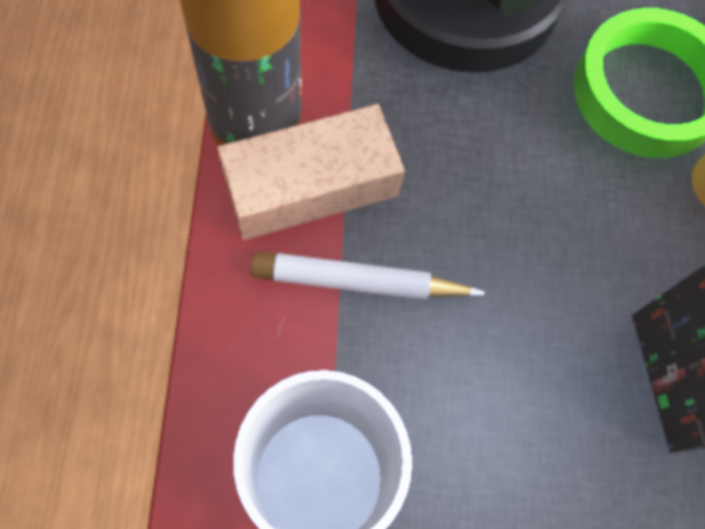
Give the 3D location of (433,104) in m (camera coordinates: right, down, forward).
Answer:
(0.052, -0.103, 0.493)

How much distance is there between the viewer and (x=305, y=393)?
0.35 metres

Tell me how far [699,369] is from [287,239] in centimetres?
23.0

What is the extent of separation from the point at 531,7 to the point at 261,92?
18.1 centimetres

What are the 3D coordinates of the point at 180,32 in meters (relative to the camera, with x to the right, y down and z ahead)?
(-0.319, -0.429, 1.400)

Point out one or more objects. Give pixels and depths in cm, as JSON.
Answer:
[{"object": "bottle", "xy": [241, 13], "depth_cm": 34.4}]

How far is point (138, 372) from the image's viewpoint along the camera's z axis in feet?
3.91

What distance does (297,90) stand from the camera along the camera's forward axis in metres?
0.43

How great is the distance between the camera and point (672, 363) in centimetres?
41.2

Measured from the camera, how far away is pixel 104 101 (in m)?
1.34

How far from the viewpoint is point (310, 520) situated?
1.322 feet

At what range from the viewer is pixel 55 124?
1.32 metres

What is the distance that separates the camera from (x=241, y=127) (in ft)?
1.42
